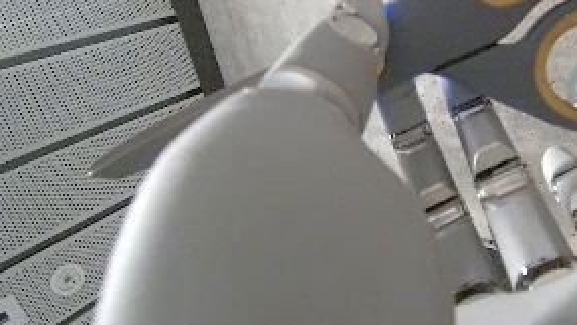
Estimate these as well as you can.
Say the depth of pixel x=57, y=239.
1.4 m.
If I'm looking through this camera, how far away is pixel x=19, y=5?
1.3 m.
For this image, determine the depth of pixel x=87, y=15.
1.3 m.
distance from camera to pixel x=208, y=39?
1.5 m.
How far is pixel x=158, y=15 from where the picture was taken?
1.4 m.
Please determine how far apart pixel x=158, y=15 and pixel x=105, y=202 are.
0.5 m.
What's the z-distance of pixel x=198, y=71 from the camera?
1.5 m.
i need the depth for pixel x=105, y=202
1.4 m.
